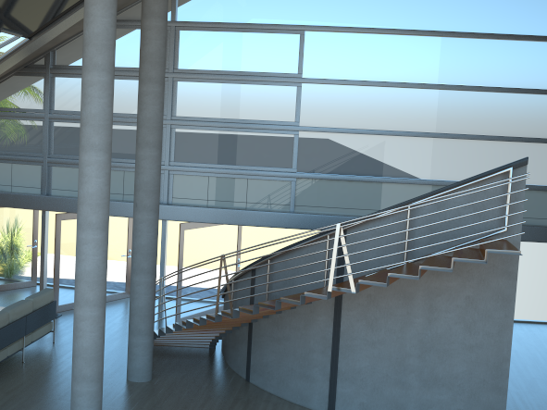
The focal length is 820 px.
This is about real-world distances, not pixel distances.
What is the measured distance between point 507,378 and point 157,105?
5.93 meters

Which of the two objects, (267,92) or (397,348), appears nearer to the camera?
(397,348)

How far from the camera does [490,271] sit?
1030 centimetres

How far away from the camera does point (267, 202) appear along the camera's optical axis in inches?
618

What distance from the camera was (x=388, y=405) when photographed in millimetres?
10772

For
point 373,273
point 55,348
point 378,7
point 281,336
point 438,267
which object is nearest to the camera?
point 438,267

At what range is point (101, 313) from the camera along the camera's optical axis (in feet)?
31.7

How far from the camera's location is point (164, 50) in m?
11.7

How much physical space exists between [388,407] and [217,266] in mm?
6543

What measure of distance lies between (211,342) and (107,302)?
13.6 ft

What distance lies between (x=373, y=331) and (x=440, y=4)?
7.25 m

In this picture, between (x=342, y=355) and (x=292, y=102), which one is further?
(x=292, y=102)

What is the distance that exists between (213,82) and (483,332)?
7479mm

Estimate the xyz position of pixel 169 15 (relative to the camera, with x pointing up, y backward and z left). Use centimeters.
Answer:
(362, -1556, 198)

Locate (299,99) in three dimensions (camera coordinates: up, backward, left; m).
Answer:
(1.98, -15.46, -0.48)

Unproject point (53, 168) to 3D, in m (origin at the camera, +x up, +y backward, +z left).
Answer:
(0.72, -16.20, 4.42)

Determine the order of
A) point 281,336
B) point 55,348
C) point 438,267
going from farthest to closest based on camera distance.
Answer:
point 55,348 > point 281,336 > point 438,267

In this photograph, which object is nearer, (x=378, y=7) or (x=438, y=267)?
(x=438, y=267)

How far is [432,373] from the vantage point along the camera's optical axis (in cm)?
1055

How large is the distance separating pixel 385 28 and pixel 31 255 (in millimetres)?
9140

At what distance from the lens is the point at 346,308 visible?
1098 cm

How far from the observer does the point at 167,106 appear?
15.6 meters

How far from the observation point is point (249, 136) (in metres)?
15.6
